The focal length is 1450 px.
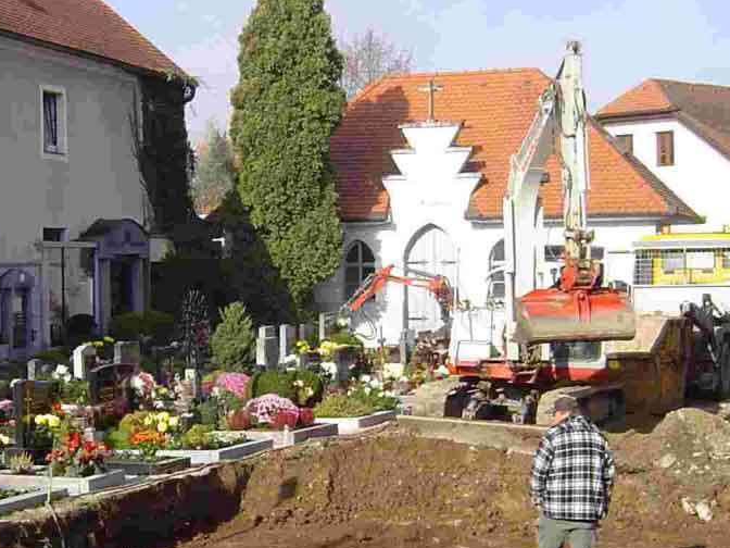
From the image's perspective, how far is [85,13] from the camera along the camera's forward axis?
3210 centimetres

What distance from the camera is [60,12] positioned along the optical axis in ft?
100

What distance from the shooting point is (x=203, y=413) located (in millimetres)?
20037

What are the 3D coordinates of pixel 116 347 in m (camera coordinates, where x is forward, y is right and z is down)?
(21.40, -3.70, 1.09)

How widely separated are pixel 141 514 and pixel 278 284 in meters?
18.8

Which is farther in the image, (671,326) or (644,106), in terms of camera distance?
(644,106)

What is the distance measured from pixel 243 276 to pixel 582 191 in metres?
12.9

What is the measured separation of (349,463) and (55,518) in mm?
5017

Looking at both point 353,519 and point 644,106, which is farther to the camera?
point 644,106

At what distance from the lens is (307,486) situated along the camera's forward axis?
17.2 metres

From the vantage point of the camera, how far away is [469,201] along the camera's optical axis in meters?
36.1

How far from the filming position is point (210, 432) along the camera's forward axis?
1922 cm

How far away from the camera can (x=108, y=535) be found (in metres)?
14.6

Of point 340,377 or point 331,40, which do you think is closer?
point 340,377

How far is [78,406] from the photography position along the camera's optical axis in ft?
57.8

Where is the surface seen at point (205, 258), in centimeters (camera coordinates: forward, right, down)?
(3267, -360, -36)

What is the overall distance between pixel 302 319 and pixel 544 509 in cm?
2333

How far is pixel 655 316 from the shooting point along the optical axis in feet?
81.5

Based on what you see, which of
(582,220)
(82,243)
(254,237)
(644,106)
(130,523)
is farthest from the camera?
(644,106)

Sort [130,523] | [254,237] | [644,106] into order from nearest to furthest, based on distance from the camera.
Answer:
[130,523] < [254,237] < [644,106]

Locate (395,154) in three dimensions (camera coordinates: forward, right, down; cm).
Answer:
(3669, 76, -298)

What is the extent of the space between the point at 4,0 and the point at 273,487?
14.8 meters

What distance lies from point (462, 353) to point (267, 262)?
13.1 m
